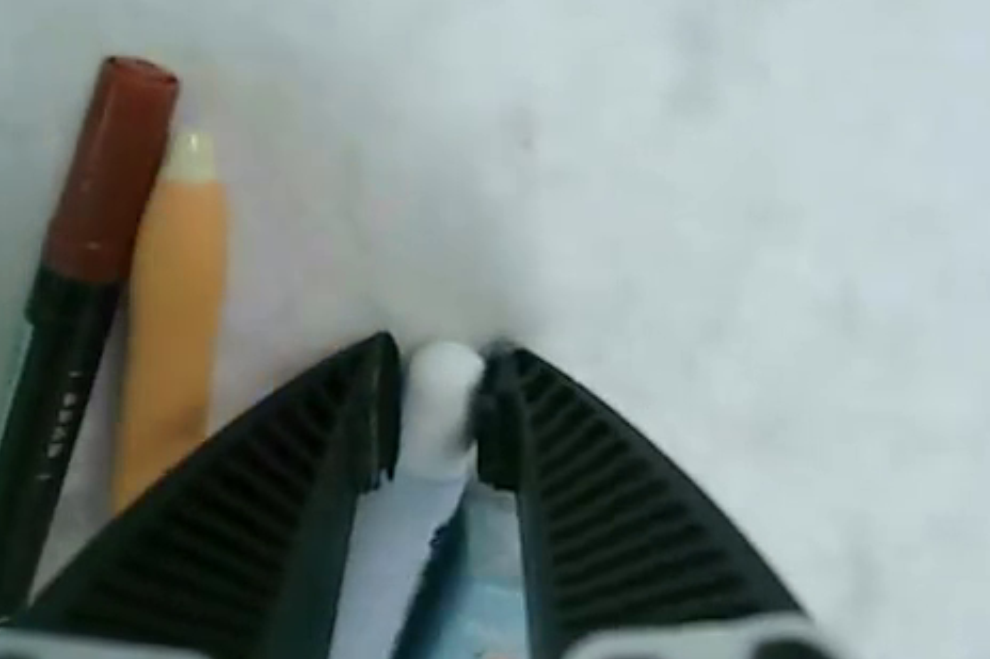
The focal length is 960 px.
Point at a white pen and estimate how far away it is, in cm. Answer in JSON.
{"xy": [444, 397], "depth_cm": 13.3}
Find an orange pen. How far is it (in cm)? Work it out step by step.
Position in the image: (165, 318)
Edges: (128, 319), (219, 328)
Size in the image = √((219 - 128)² + (328 - 319)²) = 91 px
True size ≈ 1.2 cm
Distance from the camera = focal length × true size / size in the image = 960 × 1.2 / 91 = 12.7 cm
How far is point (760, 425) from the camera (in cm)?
14.4
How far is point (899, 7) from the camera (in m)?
0.125
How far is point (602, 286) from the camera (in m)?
0.137
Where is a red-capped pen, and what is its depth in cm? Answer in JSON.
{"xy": [101, 180], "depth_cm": 12.0}
